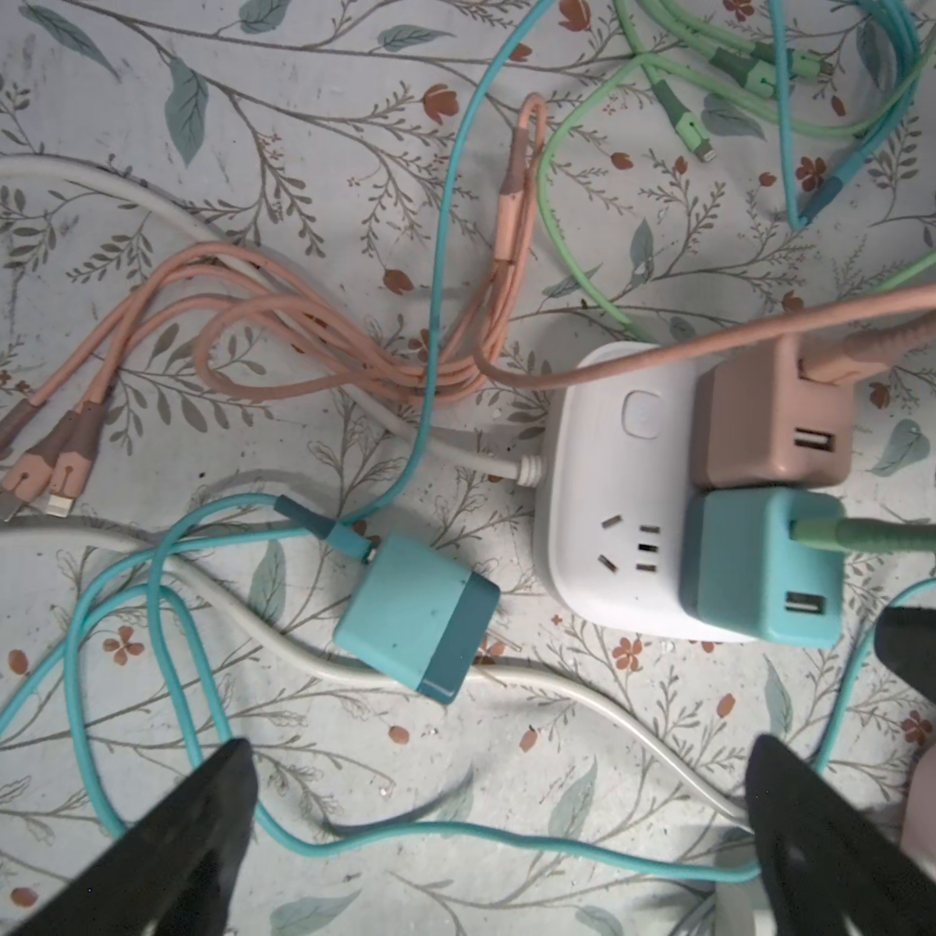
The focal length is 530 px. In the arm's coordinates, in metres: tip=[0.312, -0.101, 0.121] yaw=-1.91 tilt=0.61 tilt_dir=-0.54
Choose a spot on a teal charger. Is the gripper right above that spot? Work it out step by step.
Teal charger: pixel (423, 606)
Where the gripper would land: (459, 667)
Gap right in the image ≈ -0.012 m
Gap up in the image ≈ 0.018 m
Image right, in the arm's axes = (cos(yaw), sin(yaw)) = (cos(-1.91), sin(-1.91)) = (-0.333, -0.943)
Image up, in the arm's axes = (-sin(yaw), cos(yaw)) = (0.943, -0.333)
Move = gap right * image right + gap up * image up = -0.012 * (-0.333, -0.943) + 0.018 * (0.943, -0.333) = (0.021, 0.005) m
New position = tip + move = (0.312, -0.101) + (0.021, 0.005) = (0.333, -0.096) m
Distance to move = sqrt(0.021^2 + 0.005^2) = 0.022 m
Lined up (within 0.02 m)? 0.022 >= 0.02, so no
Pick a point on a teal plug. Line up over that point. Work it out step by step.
Teal plug: pixel (760, 583)
Where the gripper would land: (459, 667)
Gap right in the image ≈ 0.079 m
Gap up in the image ≈ 0.027 m
Image right, in the arm's axes = (cos(yaw), sin(yaw)) = (cos(-1.91), sin(-1.91)) = (-0.333, -0.943)
Image up, in the arm's axes = (-sin(yaw), cos(yaw)) = (0.943, -0.333)
Move = gap right * image right + gap up * image up = 0.079 * (-0.333, -0.943) + 0.027 * (0.943, -0.333) = (-0.001, -0.083) m
New position = tip + move = (0.312, -0.101) + (-0.001, -0.083) = (0.311, -0.184) m
Distance to move = sqrt((-0.001)^2 + (-0.083)^2) = 0.083 m
Already lined up (within 0.02 m)? 0.083 >= 0.02, so no
